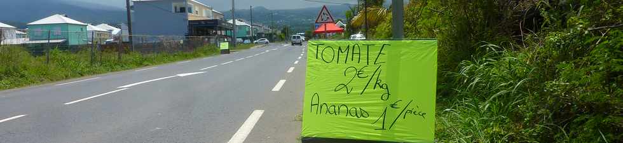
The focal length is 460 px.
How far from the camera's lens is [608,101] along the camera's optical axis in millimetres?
3316

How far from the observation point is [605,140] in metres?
3.22

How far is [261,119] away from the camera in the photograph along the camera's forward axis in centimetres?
648

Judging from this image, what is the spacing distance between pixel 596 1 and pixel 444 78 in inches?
128

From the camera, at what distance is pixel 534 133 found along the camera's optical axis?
12.6 ft

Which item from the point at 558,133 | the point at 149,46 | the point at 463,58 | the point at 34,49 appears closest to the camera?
the point at 558,133

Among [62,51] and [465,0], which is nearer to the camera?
[465,0]

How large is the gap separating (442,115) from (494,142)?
1.32 metres

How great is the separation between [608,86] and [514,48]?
281 centimetres

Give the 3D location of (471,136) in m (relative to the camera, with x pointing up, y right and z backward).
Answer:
(-0.58, 1.42, -4.07)

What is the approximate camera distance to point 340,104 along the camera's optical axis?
420 cm

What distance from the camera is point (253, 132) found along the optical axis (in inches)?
222

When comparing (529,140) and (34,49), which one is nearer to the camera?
(529,140)

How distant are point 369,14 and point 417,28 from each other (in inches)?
289

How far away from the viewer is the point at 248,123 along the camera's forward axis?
20.3ft

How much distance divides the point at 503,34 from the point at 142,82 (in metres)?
9.31

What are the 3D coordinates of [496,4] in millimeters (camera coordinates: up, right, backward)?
(999, 2774, -6871)

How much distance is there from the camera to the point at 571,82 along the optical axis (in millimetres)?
3604

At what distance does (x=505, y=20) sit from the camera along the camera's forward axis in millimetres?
6754

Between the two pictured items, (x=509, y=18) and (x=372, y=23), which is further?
(x=372, y=23)

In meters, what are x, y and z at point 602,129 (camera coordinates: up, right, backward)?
(-0.43, 2.15, -3.39)

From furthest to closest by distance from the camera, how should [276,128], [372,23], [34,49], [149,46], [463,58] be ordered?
[149,46]
[372,23]
[34,49]
[463,58]
[276,128]

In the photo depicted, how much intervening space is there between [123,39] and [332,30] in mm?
11146
